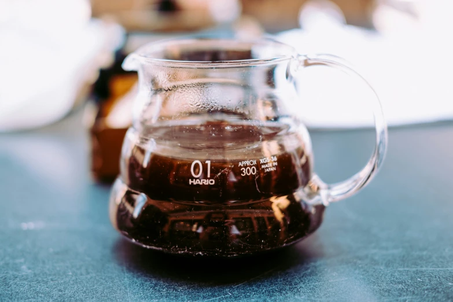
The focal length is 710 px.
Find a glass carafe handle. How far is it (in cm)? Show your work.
Location: (379, 128)
Edge pixels: (341, 59), (356, 191)
Size in pixels = √((356 − 341)² + (191 − 59)²) = 133 px
Real size ≈ 6.7 cm
Distance = focal length × real size / size in pixels = 710 × 6.7 / 133 = 35.8 cm
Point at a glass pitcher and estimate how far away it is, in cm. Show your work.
Location: (223, 150)
Edge pixels: (114, 187), (378, 99)
Size in pixels = √((378 − 114)² + (187 − 99)²) = 278 px
Real size ≈ 13.8 cm
Distance = focal length × real size / size in pixels = 710 × 13.8 / 278 = 35.2 cm
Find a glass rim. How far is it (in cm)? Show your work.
Location: (213, 44)
Edge pixels: (126, 58), (296, 51)
Size in pixels = √((296 − 126)² + (58 − 51)²) = 170 px
Real size ≈ 9.3 cm
Distance = focal length × real size / size in pixels = 710 × 9.3 / 170 = 38.8 cm
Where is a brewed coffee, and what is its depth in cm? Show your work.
Location: (216, 188)
Edge pixels: (126, 190), (306, 183)
Size in pixels = √((306 − 126)² + (190 − 183)²) = 180 px
Real size ≈ 8.7 cm
Distance = focal length × real size / size in pixels = 710 × 8.7 / 180 = 34.3 cm
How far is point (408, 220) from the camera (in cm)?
41.3
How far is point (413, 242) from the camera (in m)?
0.383
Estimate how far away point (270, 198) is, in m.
0.343
